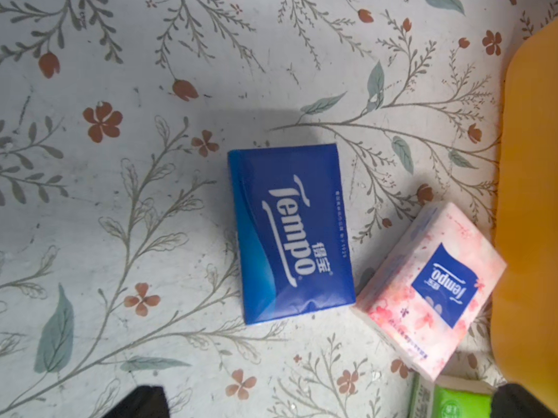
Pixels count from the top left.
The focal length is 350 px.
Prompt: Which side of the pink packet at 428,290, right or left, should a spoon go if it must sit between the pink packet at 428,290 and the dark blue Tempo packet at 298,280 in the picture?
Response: left

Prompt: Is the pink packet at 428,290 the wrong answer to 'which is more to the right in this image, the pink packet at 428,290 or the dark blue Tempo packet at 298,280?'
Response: no

